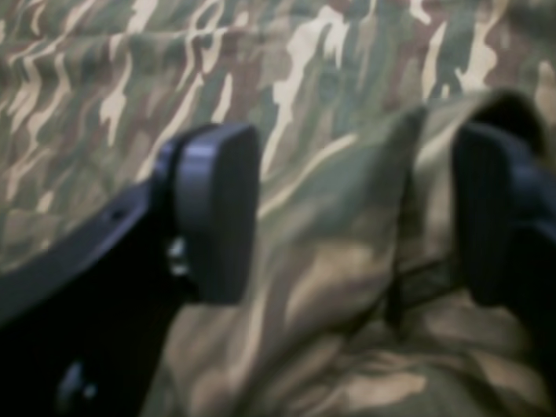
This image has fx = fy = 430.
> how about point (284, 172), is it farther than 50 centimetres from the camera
Nope.
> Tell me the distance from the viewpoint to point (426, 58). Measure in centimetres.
20.0 centimetres, roughly.
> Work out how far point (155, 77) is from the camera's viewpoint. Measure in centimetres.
Its depth is about 28.4 centimetres.
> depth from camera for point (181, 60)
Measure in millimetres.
It's roughly 279 millimetres from the lens.
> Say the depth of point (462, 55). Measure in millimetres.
About 190 millimetres from the camera.
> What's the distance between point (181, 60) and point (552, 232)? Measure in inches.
10.1 inches or so.
